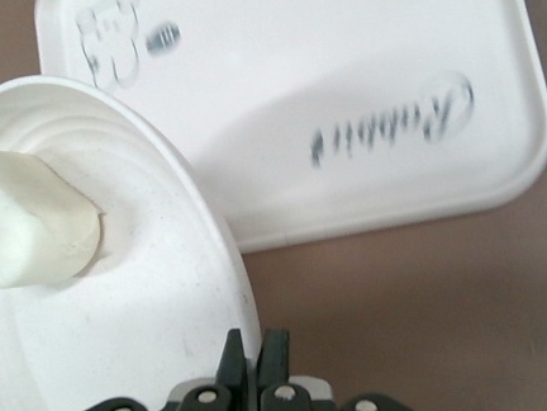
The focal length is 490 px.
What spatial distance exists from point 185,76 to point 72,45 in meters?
0.111

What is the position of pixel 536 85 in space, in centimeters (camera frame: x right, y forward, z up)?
(11.5, 20.7, 5.2)

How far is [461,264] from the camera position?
22.9cm

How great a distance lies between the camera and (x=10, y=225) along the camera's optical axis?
0.637ft

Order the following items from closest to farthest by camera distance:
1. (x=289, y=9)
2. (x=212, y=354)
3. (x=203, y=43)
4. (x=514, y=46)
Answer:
1. (x=212, y=354)
2. (x=514, y=46)
3. (x=289, y=9)
4. (x=203, y=43)

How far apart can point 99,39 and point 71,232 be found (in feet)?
0.627

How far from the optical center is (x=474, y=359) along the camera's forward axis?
227 millimetres

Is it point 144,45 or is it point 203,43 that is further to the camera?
point 144,45

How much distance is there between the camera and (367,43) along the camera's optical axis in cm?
24.6

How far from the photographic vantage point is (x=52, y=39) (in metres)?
0.357

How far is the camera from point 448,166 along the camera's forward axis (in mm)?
227

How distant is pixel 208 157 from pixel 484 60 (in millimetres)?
159

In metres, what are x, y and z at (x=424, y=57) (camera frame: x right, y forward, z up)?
(0.074, 0.232, 0.072)

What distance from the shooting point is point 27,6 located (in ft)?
1.248

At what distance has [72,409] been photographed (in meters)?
0.233

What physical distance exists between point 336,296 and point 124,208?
118 mm

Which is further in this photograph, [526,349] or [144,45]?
[144,45]

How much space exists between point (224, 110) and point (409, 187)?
4.61 inches

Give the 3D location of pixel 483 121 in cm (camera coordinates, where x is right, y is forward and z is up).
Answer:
(9.6, 22.0, 3.9)

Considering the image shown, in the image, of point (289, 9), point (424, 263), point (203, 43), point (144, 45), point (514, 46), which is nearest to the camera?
point (514, 46)

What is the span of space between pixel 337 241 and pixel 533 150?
10.4cm

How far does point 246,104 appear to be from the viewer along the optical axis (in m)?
0.280
